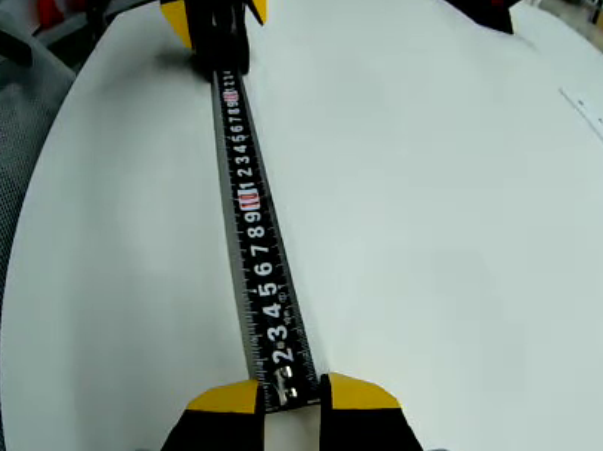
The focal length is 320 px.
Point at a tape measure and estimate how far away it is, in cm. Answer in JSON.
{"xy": [275, 334], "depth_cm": 12.6}
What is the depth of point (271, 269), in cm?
14.5
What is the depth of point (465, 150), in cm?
19.1
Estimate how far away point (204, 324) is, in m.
0.14
